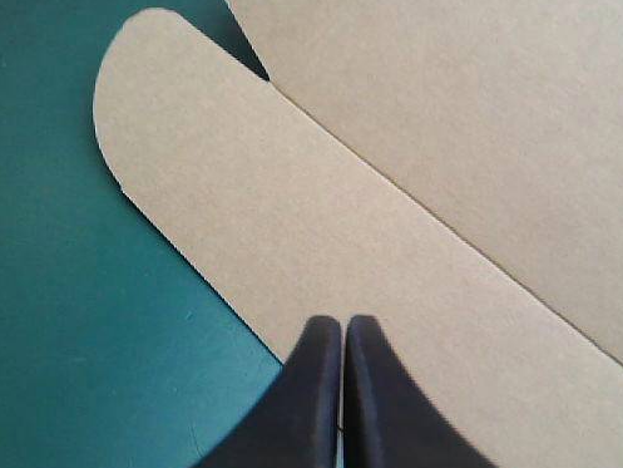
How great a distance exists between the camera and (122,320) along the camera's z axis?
0.925 feet

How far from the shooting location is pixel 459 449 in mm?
77

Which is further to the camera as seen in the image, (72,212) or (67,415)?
(72,212)

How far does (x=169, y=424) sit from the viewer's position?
0.26 m

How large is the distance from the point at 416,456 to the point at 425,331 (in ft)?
0.67

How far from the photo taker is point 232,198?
31.7 cm

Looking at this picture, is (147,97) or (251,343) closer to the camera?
(251,343)

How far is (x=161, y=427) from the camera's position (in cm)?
25.6

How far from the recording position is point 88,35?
39.3cm

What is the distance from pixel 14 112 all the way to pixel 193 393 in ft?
0.64

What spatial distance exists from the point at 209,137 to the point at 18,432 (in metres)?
0.17

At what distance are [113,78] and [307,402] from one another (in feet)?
1.06

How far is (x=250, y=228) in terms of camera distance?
0.31 m

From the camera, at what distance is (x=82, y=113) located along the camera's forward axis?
35.4cm

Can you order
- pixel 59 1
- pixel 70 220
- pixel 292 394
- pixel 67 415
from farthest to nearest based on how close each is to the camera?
pixel 59 1 → pixel 70 220 → pixel 67 415 → pixel 292 394

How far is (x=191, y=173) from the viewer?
327mm

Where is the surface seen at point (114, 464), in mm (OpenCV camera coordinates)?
(-75, 87, 247)

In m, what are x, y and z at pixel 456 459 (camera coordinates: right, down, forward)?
(0.017, 0.026, 0.074)

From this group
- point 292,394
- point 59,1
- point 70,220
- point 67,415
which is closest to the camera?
point 292,394

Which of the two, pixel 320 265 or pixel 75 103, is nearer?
pixel 320 265

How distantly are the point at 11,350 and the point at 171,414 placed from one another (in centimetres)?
7.4

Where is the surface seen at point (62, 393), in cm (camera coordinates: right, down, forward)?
(-10.1, 6.4, 26.2)

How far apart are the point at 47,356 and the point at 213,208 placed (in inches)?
3.91
